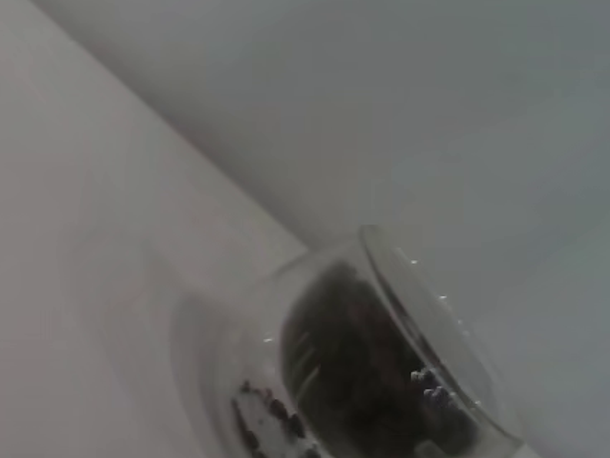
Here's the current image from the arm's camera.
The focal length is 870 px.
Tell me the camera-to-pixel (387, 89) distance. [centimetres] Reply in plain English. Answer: The z-distance from the camera to pixel (387, 89) is 45.8 centimeters.
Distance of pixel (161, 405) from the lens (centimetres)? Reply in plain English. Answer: The distance from the camera to pixel (161, 405) is 25.9 centimeters.
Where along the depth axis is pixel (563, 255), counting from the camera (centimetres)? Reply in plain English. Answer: From the lens, pixel (563, 255) is about 55.7 centimeters away.
